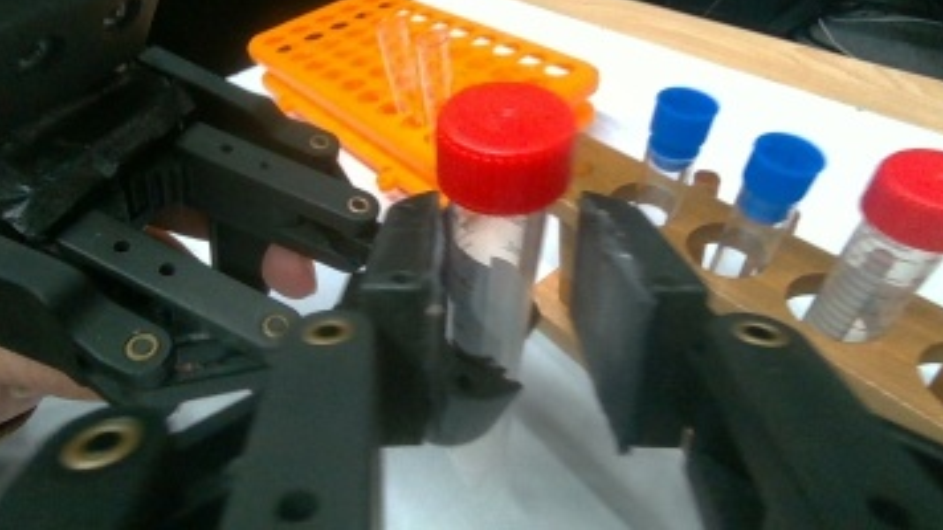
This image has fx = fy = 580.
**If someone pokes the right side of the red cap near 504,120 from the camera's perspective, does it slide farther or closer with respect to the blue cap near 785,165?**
farther

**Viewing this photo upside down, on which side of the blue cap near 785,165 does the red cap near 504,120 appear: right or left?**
right

